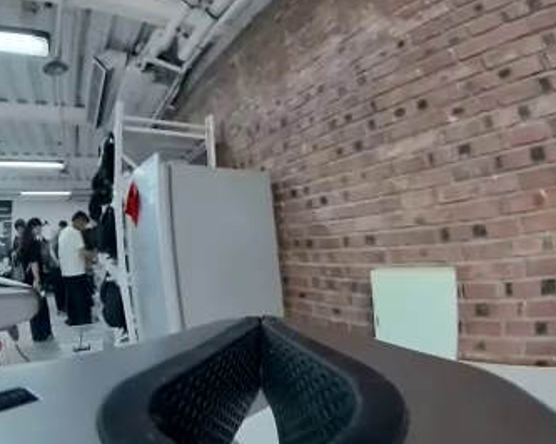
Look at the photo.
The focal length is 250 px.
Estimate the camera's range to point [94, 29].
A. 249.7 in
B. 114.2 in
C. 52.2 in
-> C
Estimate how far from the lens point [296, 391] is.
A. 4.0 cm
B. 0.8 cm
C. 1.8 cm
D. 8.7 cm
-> D
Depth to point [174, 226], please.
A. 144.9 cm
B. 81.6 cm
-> B
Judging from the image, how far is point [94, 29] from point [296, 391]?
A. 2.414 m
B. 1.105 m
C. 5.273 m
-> A
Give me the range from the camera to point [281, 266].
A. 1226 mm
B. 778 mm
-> A
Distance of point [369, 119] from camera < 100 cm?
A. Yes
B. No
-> A
